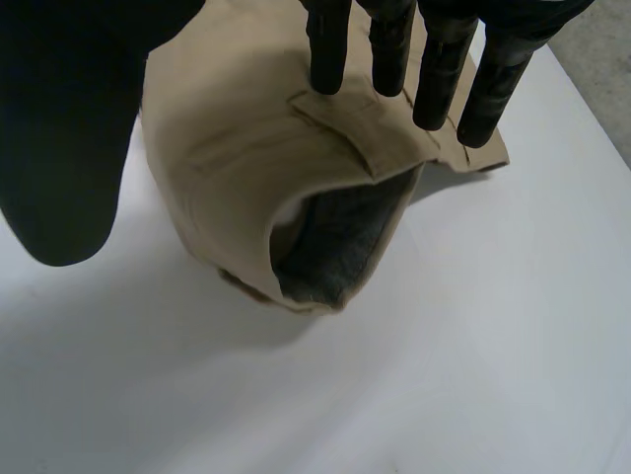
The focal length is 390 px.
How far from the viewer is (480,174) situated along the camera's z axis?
0.47 meters

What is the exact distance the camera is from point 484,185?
466 mm

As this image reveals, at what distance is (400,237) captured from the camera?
0.40 meters

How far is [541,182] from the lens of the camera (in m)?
0.50

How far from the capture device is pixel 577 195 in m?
0.51

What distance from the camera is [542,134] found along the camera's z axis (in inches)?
21.33

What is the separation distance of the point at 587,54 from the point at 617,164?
18.2 centimetres

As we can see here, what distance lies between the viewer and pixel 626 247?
1.705ft

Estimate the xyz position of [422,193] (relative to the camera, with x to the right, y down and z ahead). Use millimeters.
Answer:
(122, -45, 430)

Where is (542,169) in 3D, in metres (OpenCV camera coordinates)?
(0.305, -0.085, 0.510)

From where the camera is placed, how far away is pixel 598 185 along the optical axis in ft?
1.78

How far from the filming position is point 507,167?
19.23 inches

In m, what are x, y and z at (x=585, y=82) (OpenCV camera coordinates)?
(0.442, -0.245, 0.622)
